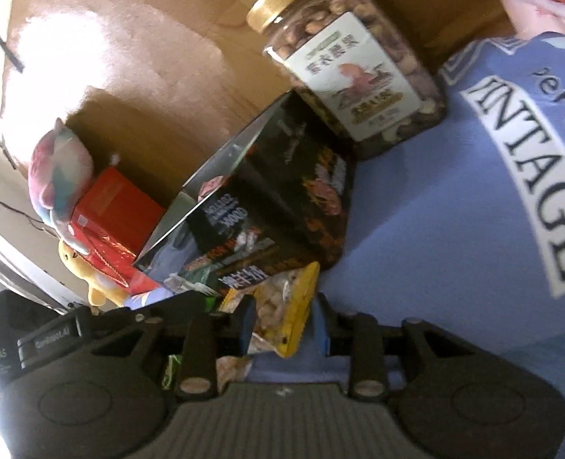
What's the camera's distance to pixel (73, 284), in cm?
68.7 centimeters

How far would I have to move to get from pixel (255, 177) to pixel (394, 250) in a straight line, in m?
0.083 meters

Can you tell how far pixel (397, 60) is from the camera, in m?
0.165 meters

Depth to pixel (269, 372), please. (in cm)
14.1 centimeters

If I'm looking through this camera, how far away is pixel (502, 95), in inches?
5.0 inches

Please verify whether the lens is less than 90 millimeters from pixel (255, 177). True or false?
False

